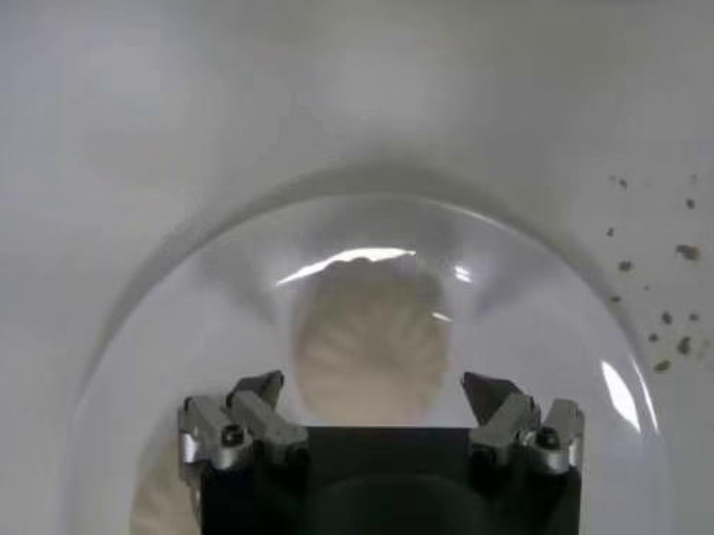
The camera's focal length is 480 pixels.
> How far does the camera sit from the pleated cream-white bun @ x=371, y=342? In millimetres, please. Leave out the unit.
258
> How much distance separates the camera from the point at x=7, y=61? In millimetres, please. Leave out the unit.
250
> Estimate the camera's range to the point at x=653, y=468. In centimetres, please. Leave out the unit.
26.3
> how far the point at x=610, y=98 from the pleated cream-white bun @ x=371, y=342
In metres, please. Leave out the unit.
0.196
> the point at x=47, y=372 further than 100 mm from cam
Yes
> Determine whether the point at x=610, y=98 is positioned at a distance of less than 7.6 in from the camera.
No
